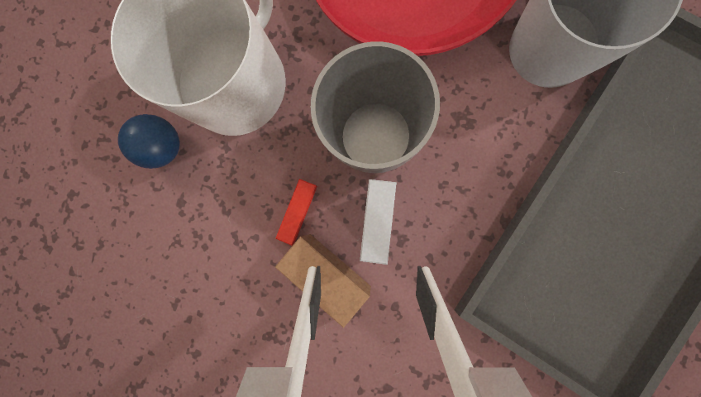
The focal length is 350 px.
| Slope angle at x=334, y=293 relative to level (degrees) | 0 |
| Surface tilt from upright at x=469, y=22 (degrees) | 64 |
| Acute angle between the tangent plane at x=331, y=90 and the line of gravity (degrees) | 4 |
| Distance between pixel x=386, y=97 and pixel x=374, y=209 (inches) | 4 |
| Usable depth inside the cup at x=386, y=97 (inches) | 3 |
